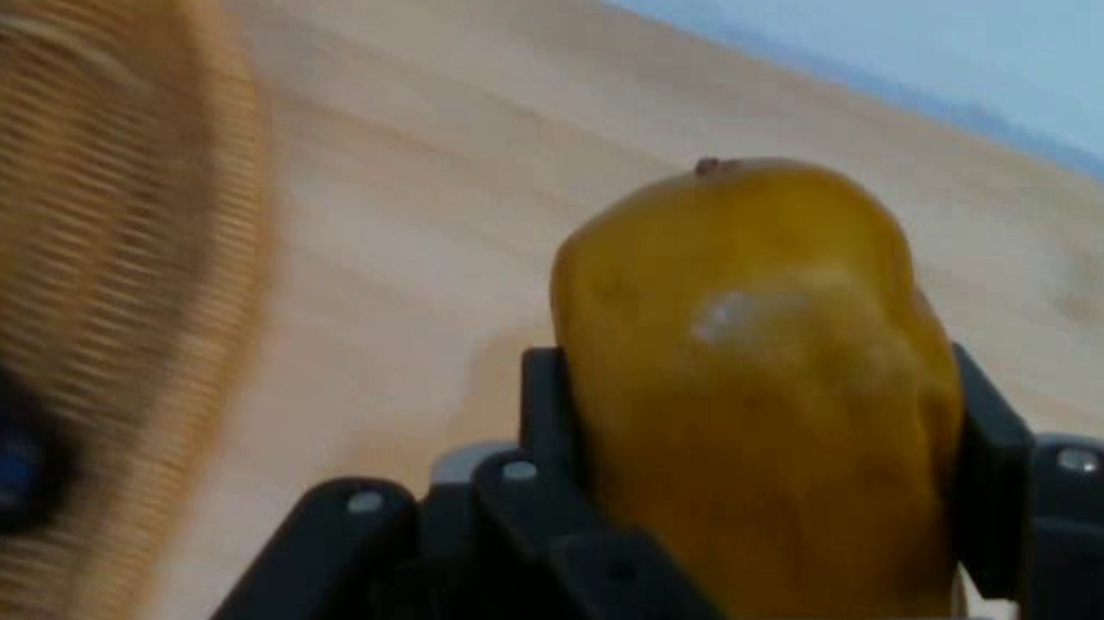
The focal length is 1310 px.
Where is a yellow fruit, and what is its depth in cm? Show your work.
Pixel: (767, 392)
Opposite edges: (575, 399), (958, 384)
Apparent span = √((958 − 575)² + (399 − 384)²) = 383 px
Physical span ≈ 4.6 cm
Distance = focal length × physical span ÷ apparent span = 1310 × 4.6 ÷ 383 = 15.7 cm
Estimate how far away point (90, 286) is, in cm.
45.7
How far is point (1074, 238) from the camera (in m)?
0.41
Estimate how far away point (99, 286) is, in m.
0.46
